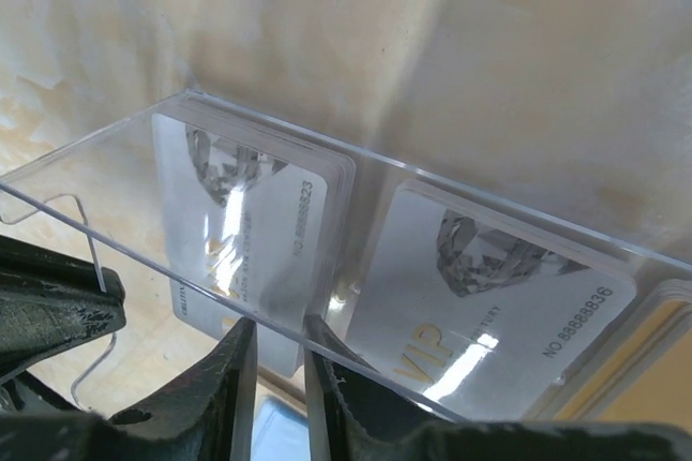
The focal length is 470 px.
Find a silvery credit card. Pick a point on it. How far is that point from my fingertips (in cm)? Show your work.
Where the fingertips would meet: pixel (280, 324), depth ~ 14.9 cm
Silvery credit card: pixel (483, 310), depth ~ 12.2 cm
Ahead = object depth - fingertip depth = 12.2 - 14.9 = -2.7 cm
Right of the fingertips ~ 5.4 cm
Down from the fingertips ~ -0.7 cm
Straight-line distance = sqrt(ahead**2 + right**2 + down**2) = sqrt((-2.7)**2 + 5.4**2 + (-0.7)**2) = 6.1 cm
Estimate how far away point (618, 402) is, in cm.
10.2
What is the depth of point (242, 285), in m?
0.153
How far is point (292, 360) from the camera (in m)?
0.179
